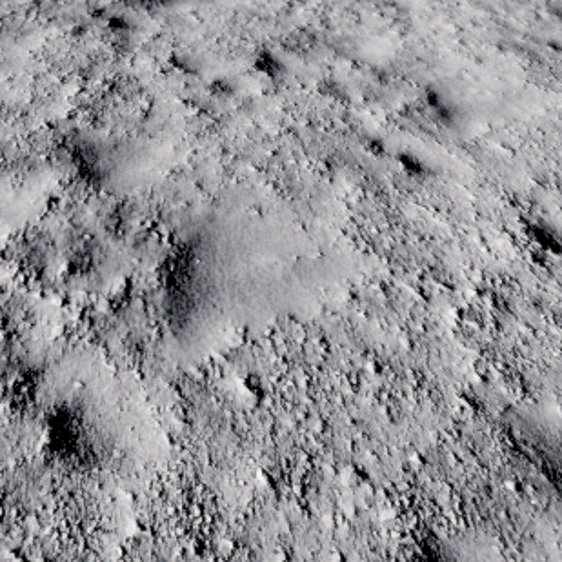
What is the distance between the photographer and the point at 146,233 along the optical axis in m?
4.31

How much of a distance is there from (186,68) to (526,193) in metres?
3.68

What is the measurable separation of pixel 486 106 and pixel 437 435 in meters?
4.55

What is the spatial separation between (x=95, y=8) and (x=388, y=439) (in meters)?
6.62

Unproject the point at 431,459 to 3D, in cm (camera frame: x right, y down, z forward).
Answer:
(80, 99, 349)

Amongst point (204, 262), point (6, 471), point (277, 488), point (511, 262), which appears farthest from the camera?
point (511, 262)

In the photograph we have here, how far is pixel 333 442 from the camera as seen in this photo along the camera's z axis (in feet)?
11.2

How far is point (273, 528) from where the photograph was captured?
2966 millimetres

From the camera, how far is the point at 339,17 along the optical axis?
27.5 feet

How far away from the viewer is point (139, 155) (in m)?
5.03

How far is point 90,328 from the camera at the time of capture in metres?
3.56

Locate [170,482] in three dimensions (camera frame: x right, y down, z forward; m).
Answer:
(-0.59, 1.05, 2.99)

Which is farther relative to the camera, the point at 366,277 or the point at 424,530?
the point at 366,277

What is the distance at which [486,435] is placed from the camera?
3701 millimetres

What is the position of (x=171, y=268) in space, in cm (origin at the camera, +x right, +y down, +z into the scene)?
(-80, -9, 409)

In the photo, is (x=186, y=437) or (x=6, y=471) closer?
(x=6, y=471)

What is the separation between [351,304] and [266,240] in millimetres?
825

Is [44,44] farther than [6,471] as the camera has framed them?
Yes

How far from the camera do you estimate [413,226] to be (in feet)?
16.7

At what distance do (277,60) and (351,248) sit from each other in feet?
11.1

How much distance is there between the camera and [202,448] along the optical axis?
3172mm

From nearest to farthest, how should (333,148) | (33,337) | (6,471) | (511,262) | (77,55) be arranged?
1. (6,471)
2. (33,337)
3. (511,262)
4. (333,148)
5. (77,55)

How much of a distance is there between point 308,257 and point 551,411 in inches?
71.7
